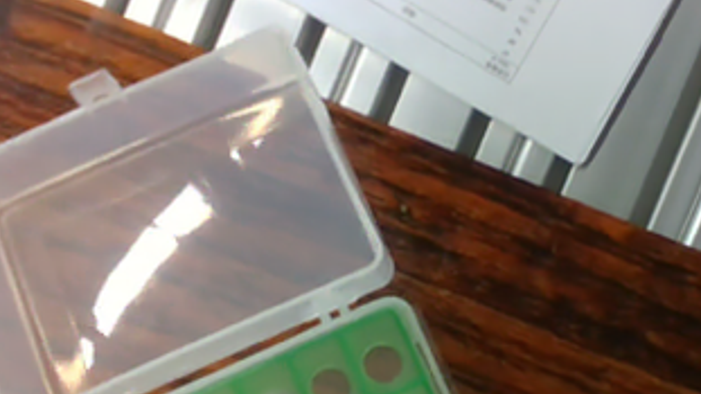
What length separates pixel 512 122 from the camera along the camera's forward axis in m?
0.43

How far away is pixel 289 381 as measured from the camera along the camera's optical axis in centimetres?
29.4

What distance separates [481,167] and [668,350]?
111 millimetres

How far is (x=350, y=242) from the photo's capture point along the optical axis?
1.323 ft

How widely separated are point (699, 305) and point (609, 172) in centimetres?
6.8

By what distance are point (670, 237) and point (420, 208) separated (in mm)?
107

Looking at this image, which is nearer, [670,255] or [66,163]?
[66,163]

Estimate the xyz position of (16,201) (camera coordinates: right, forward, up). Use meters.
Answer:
(-0.117, 0.380, -0.002)

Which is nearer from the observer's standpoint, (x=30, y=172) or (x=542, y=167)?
(x=30, y=172)

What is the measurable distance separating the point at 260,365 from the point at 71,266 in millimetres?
125

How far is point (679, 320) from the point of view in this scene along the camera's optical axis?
0.41 m

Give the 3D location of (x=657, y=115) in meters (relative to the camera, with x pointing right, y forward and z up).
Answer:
(0.129, 0.423, 0.035)

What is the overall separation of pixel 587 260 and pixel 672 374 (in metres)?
0.06

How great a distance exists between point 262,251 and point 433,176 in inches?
3.13

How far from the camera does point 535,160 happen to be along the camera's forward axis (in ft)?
1.40

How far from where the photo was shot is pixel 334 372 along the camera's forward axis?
0.29 metres

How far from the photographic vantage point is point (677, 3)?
0.42 meters

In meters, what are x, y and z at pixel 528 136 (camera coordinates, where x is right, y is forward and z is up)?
(0.075, 0.427, 0.026)

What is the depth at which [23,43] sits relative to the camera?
452 millimetres

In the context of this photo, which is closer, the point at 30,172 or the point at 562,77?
the point at 30,172

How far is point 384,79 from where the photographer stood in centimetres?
43.5
